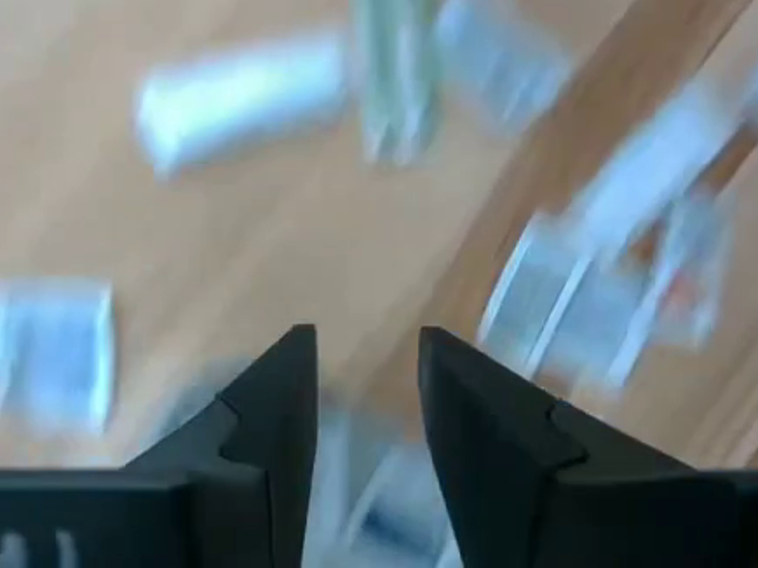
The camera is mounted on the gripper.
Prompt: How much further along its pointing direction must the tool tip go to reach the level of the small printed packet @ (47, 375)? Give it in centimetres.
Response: It's 10.0 centimetres.

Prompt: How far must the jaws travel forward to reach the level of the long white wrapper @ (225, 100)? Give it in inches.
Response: 5.9 inches from the fingertips.

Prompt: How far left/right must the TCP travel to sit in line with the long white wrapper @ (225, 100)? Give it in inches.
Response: Roughly 2.1 inches left.

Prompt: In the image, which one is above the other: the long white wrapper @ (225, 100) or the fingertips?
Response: The long white wrapper @ (225, 100) appears above the fingertips in the image.

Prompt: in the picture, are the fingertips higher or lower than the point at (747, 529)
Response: The fingertips are higher in the picture.

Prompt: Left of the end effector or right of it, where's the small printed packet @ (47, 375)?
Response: Looks like left.

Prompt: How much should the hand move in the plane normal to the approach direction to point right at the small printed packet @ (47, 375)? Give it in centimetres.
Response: Go 12.2 centimetres left and 6.6 centimetres down.

